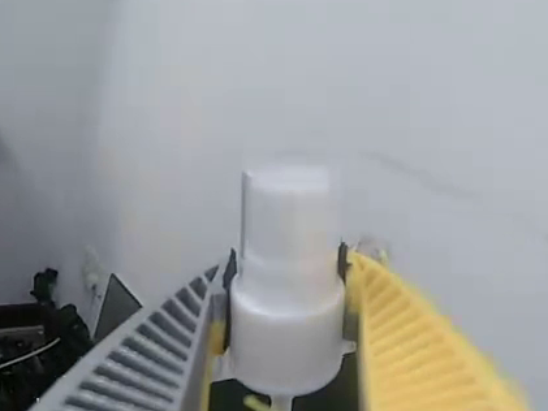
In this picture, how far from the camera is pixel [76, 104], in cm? Estimated at 150.7 centimeters.
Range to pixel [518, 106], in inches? Approximately 25.6 inches.
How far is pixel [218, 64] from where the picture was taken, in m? Roughly 1.094 meters from the viewpoint.
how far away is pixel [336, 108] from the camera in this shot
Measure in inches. Estimated at 34.2 inches.
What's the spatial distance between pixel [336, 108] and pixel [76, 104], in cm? About 87.7 centimeters apart.
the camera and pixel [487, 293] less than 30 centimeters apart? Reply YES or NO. NO
